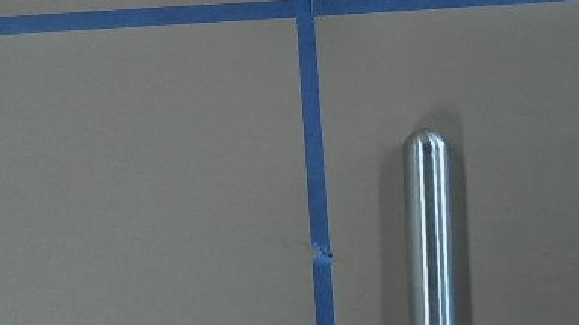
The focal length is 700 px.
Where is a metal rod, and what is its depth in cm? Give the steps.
Position in the image: (427, 151)
Opposite edges: (410, 297), (452, 295)
Span in the image = √((452 - 410)² + (297 - 295)²) = 42 px
Real span ≈ 2.2 cm
Depth = focal length × real span / span in the image = 700 × 2.2 / 42 = 36.7 cm
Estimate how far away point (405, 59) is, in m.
0.388
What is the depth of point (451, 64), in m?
0.389
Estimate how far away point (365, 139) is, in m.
0.387
